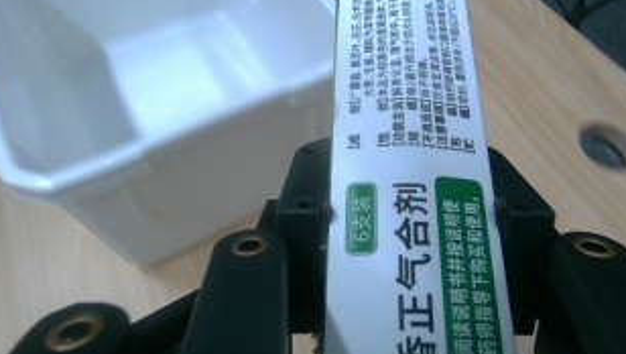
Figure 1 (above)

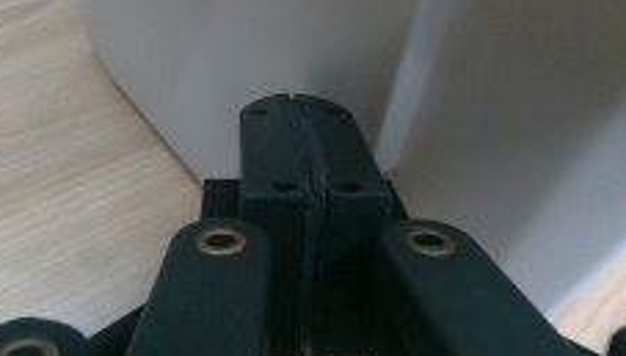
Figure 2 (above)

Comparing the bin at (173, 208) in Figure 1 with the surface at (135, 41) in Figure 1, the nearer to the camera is the bin at (173, 208) in Figure 1.
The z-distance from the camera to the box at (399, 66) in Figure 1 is 8.8 cm.
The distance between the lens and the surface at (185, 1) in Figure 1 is 40.8 cm.
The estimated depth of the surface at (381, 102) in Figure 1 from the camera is 8.5 cm.
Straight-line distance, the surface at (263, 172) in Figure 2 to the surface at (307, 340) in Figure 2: 2.5 cm.
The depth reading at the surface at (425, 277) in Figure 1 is 7.0 cm.
